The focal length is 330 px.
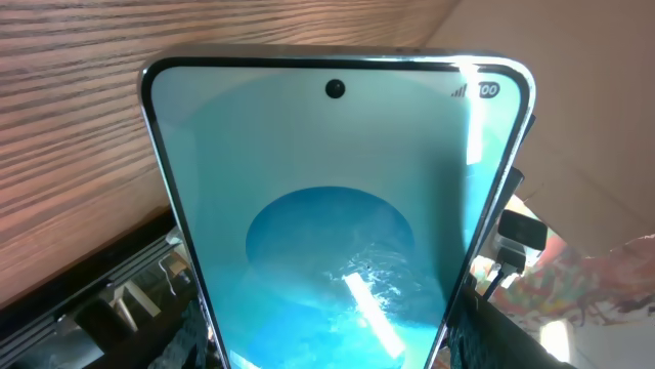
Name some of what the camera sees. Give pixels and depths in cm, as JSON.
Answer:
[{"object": "phone", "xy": [328, 206], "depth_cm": 7.0}]

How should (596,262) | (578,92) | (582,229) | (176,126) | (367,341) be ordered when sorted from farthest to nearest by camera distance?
(596,262)
(582,229)
(578,92)
(367,341)
(176,126)

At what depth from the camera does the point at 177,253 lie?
333 mm

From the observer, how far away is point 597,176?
0.695 metres

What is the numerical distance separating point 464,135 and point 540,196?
33.56 inches

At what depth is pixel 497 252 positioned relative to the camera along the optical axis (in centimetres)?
30.5

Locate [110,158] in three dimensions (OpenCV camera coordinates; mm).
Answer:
(-130, -16, 196)

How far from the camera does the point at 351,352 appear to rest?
9.6 centimetres

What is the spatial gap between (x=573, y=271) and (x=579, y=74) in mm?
2114

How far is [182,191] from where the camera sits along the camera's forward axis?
7.0 centimetres

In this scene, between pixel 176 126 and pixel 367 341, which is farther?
pixel 367 341

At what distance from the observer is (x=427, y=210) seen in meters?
0.070

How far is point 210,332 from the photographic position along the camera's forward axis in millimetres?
94

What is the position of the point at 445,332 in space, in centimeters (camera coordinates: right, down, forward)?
(3.2, 4.0, 9.1)

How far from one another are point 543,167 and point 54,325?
0.860 meters

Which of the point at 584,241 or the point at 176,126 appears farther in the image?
the point at 584,241

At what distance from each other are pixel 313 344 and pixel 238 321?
0.88 inches

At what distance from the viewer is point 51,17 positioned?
115 millimetres
